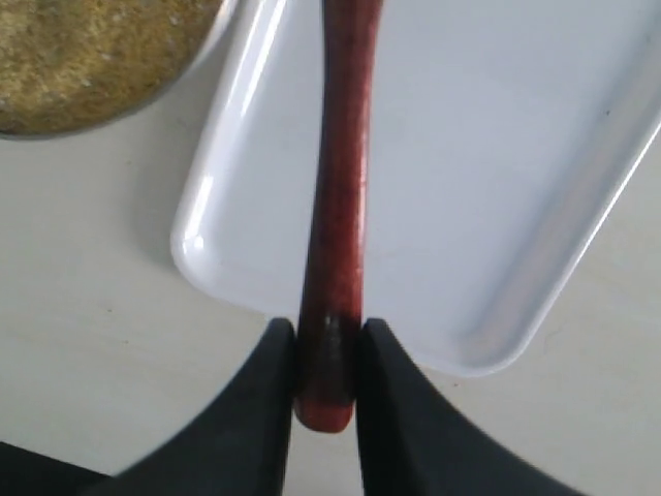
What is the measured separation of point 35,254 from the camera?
26.4 cm

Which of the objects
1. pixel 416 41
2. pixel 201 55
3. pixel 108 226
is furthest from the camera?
pixel 108 226

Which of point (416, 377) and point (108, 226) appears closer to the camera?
point (416, 377)

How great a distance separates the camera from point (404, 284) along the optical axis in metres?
0.274

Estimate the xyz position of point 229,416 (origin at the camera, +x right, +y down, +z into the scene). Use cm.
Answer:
(-1.5, 2.9, 7.8)

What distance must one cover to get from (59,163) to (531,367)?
0.896 feet

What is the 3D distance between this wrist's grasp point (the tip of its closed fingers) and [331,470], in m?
0.228

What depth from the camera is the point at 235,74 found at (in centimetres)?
23.0

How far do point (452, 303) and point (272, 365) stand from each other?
7.90 inches

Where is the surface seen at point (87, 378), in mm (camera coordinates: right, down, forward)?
(-136, 87, 289)

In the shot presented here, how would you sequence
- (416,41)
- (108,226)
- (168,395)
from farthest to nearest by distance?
(168,395) > (108,226) > (416,41)

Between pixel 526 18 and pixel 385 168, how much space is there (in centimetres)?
9.2

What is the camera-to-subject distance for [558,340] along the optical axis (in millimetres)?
287

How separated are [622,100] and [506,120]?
5.4cm

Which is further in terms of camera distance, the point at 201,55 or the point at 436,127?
the point at 436,127

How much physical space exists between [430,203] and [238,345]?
131mm

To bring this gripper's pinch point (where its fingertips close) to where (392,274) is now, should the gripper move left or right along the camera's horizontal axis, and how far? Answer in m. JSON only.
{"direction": "right", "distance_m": 0.035}

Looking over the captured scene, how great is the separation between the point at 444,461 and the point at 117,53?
16.8 cm

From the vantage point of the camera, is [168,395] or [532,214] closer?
[532,214]

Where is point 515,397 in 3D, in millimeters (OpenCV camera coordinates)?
(109, 101, 299)

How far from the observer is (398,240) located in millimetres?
265

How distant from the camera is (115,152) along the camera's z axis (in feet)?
0.813

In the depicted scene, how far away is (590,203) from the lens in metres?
0.258

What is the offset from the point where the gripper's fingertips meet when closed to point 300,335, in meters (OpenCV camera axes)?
(-0.005, -0.008, -0.012)

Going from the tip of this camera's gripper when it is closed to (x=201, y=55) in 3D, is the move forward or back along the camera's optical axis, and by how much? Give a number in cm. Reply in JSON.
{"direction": "forward", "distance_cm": 5.0}

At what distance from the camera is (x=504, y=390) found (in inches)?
11.68

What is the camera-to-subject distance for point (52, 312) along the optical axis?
275 mm
